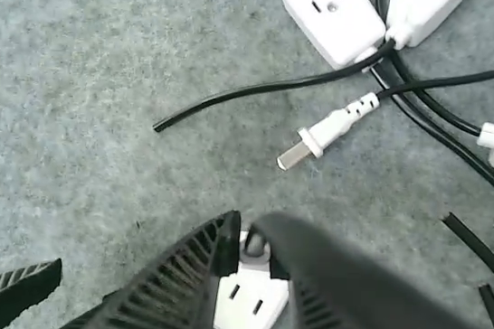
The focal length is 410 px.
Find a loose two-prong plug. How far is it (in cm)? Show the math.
Position in the image: (324, 133)
Edge pixels: (277, 161), (379, 104)
Size in the image = √((379 - 277)² + (161 - 104)²) = 117 px
True size ≈ 5.8 cm
Depth = focal length × true size / size in the image = 410 × 5.8 / 117 = 20.3 cm
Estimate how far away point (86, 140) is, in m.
0.26
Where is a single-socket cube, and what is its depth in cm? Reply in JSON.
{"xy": [333, 6], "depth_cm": 20.5}
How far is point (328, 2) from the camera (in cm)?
20.4
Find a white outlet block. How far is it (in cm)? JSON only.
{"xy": [247, 301], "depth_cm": 19.6}
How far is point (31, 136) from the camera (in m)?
0.27
